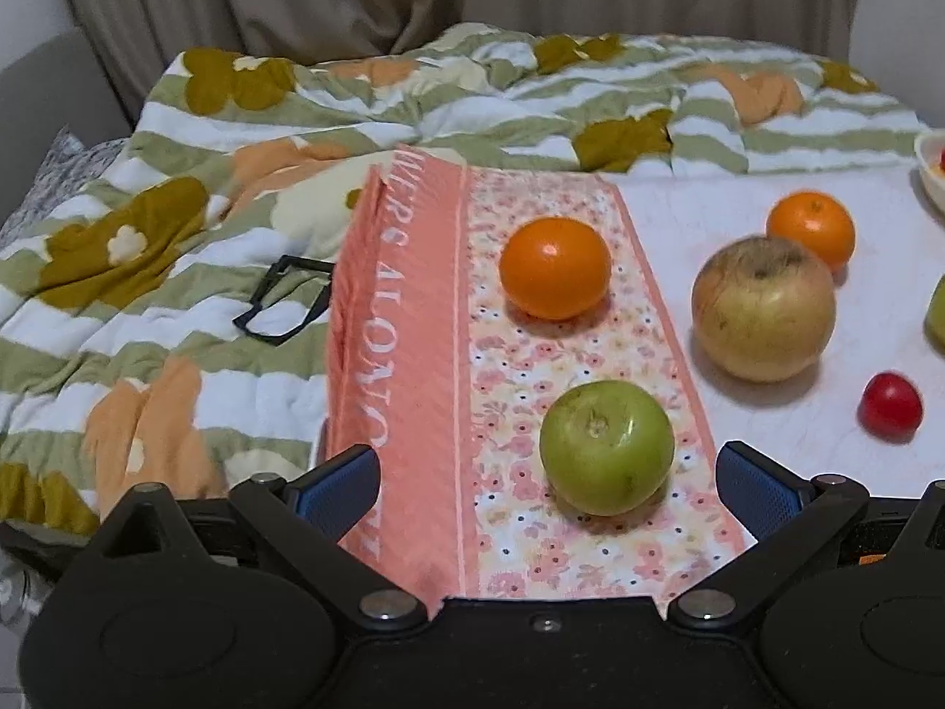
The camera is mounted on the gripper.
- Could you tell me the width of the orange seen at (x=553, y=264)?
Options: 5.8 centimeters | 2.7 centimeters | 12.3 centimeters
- 5.8 centimeters
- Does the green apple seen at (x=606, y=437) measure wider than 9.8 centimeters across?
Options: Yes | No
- No
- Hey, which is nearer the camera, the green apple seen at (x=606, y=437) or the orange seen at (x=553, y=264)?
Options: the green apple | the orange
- the green apple
